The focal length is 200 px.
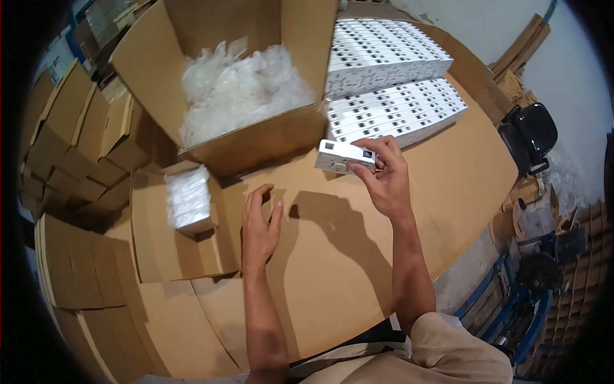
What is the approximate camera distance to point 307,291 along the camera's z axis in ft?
1.144

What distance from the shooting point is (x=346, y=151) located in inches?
11.24

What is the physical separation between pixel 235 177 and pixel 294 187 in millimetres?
142

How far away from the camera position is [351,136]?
1.323ft

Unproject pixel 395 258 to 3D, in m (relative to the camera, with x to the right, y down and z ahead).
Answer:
(0.137, 0.144, 0.315)

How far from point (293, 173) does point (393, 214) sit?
25.9 cm

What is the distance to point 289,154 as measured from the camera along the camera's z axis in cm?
46.0

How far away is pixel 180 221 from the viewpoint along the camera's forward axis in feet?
0.935

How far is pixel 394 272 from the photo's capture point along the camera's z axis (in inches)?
12.40

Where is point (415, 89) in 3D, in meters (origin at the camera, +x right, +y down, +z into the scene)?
(0.287, -0.271, 0.498)

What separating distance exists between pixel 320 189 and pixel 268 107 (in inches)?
8.96

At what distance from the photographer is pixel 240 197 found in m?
0.414

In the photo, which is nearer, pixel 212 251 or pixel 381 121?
pixel 212 251

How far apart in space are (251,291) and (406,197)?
0.297 m

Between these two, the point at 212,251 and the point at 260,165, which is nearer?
the point at 212,251

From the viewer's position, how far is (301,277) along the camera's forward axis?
361 millimetres

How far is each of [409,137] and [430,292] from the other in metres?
0.376

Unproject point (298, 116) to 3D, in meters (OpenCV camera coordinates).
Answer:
(-0.041, -0.118, 0.356)

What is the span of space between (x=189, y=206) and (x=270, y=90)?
344mm

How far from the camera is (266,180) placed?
0.439m
